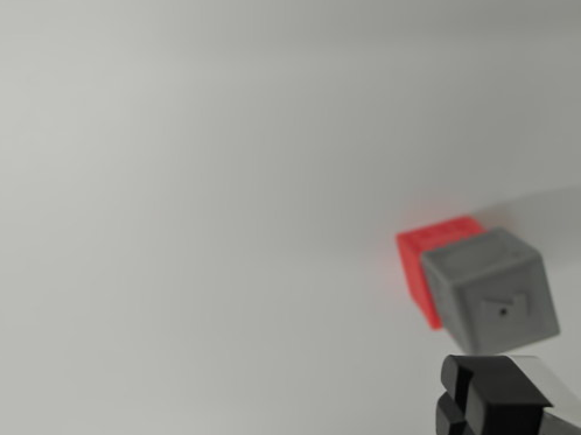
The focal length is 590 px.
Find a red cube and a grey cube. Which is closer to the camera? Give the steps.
Red cube: pixel (414, 260), depth ≈ 40.6 cm
Grey cube: pixel (494, 293), depth ≈ 34.7 cm
Compare the depths: 34.7 < 40.6
Answer: grey cube
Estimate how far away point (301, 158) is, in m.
0.436
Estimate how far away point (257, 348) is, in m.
0.481
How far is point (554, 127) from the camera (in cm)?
42.3
